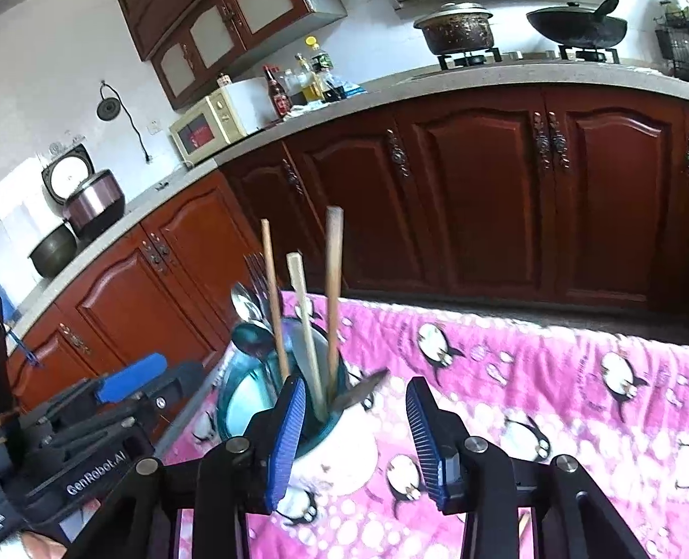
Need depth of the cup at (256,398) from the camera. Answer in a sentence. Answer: By my estimate, the cup at (256,398) is 264 millimetres from the camera.
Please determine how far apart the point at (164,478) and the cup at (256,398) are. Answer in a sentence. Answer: Measured in 3D, the distance from the point at (164,478) to the cup at (256,398) is 214 millimetres.
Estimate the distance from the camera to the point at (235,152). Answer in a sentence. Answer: From where the picture was taken, the point at (235,152) is about 1091 millimetres away.
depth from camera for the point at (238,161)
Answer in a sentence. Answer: In this image, the depth of the point at (238,161) is roughly 1117 millimetres.
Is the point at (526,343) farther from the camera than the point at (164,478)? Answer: yes
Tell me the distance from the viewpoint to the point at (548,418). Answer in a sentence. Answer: The depth of the point at (548,418) is 214 millimetres.
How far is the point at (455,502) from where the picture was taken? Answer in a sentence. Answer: The point at (455,502) is at a depth of 61 millimetres.
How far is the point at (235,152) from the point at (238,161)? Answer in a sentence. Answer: The point at (235,152) and the point at (238,161) sit about 40 millimetres from each other.
